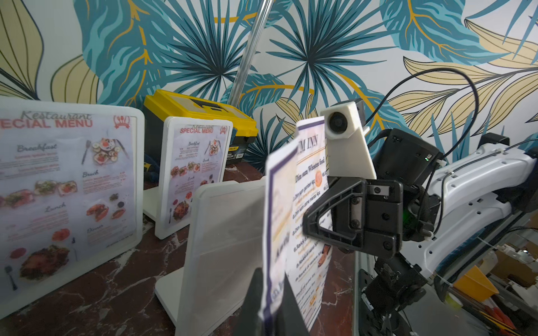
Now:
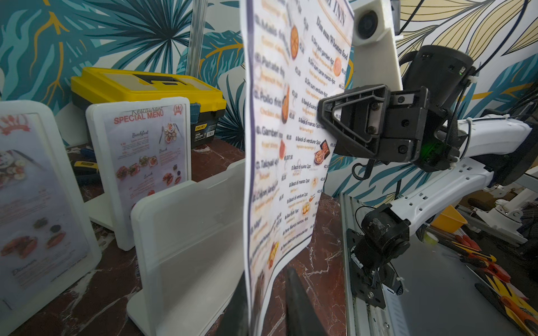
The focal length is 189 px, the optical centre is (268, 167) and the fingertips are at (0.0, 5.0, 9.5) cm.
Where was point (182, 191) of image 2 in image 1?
[230, 186]
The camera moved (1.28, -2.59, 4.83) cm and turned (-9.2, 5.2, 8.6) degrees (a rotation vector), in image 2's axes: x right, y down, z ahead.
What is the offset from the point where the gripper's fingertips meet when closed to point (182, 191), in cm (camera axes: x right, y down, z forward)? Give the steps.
In image 1: (230, 186)
Lens distortion: small
With the camera's turn undone = (230, 186) rotated by (9.2, -5.2, -8.6) degrees = (213, 163)
Parallax in x = 213 - 182 = 31 px
Pixels from centre = 213 - 268 = -55 px
Depth = (focal length × move right - pixels from centre × move ahead) / parallax = (189 × 1.28 - (-55) × 4.83) / 31 = (241.92 - (-265.65)) / 31 = 507.57 / 31 = 16.4 cm
Right of the camera = (x - centre x) × depth / focal length = (182 - 268) × 16.4 / 189 = -7.5 cm
Down from the camera = (y - centre y) × depth / focal length = (191 - 167) × 16.4 / 189 = 2.1 cm
Offset = (right, down, depth) - fingertips = (-7.5, 2.1, 16.4) - (0.0, 5.0, 9.5) = (-7.5, -2.9, 6.9) cm
Between the fingers? no
